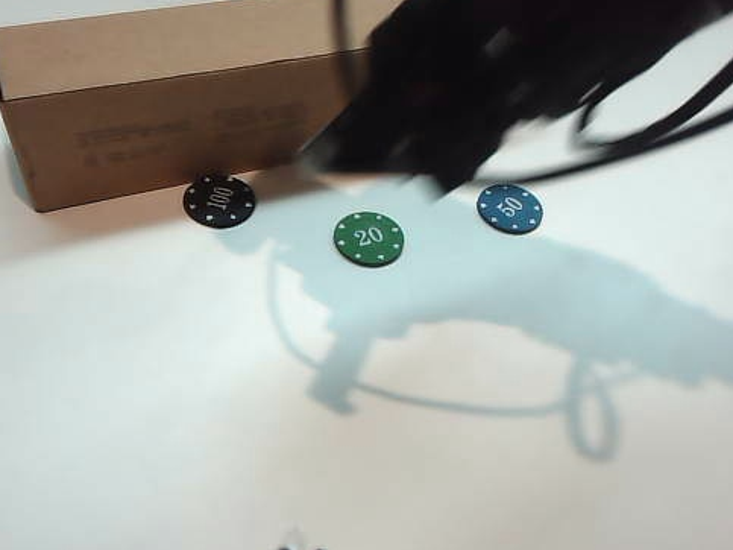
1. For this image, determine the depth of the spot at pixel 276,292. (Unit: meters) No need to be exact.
0.34
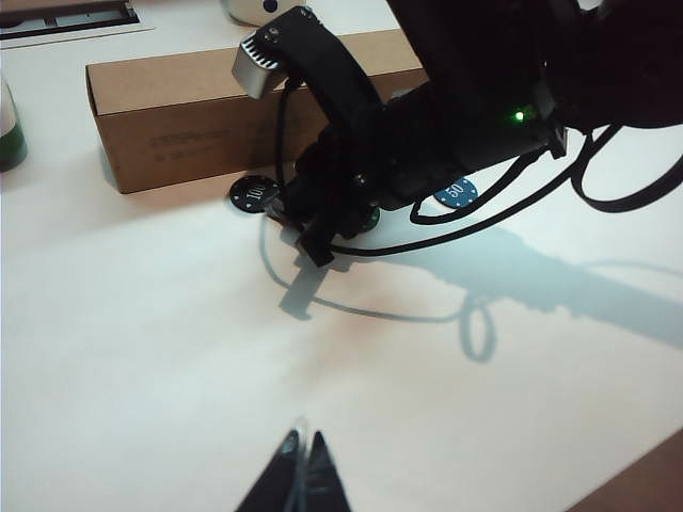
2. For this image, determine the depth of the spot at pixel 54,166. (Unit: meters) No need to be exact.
0.37
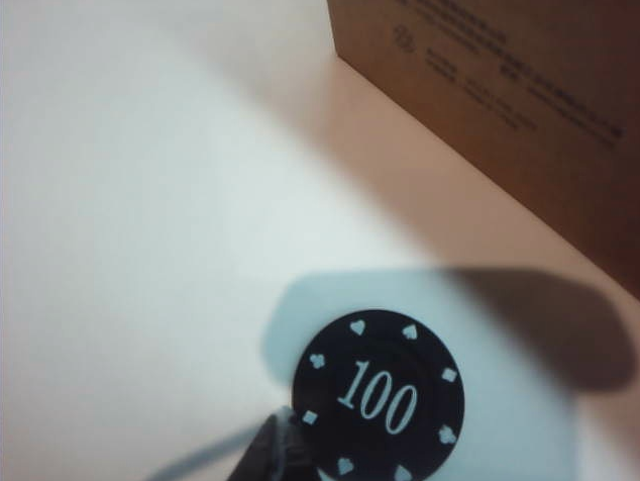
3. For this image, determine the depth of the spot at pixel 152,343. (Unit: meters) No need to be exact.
0.12
